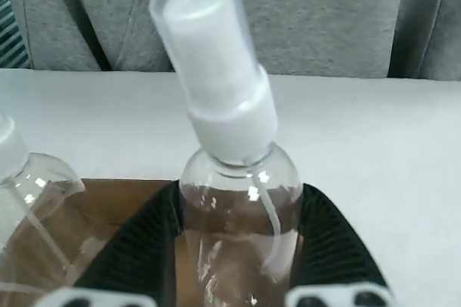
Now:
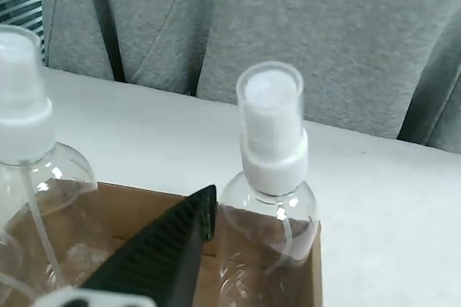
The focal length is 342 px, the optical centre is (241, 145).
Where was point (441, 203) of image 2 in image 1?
[433, 135]
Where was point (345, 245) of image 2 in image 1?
[339, 193]
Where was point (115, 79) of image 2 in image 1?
[101, 69]
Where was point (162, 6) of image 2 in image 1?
out of view
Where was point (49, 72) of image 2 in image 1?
[35, 75]
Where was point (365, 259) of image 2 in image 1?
[359, 202]
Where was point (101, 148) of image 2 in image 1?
[97, 140]
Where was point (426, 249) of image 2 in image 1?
[419, 183]
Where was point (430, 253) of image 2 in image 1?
[423, 186]
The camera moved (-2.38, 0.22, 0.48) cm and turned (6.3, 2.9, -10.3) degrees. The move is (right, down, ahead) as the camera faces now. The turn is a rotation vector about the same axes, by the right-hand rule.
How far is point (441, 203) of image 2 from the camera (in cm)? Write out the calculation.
In image 1: (433, 135)
Lens distortion: small
Corrected for the turn = (433, 135) rotated by (-6.3, -2.9, 10.3) degrees = (408, 205)
Parallax in x = 408 - 441 = -33 px
Pixels from centre = 408 - 241 = 167 px
Depth = (focal length · move right - pixels from centre · move ahead) / parallax = (342 · (-2.38) - 167 · 0.48) / (-33) = (-813.96 - 80.16) / (-33) = -894.12 / (-33) = 27.1 cm
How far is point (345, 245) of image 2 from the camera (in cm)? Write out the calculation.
In image 1: (339, 193)
Lens distortion: small
Corrected for the turn = (339, 193) rotated by (-6.3, -2.9, 10.3) degrees = (309, 247)
Parallax in x = 309 - 345 = -36 px
Pixels from centre = 309 - 241 = 68 px
Depth = (focal length · move right - pixels from centre · move ahead) / parallax = (342 · (-2.38) - 68 · 0.48) / (-36) = (-813.96 - 32.64) / (-36) = -846.6 / (-36) = 23.5 cm
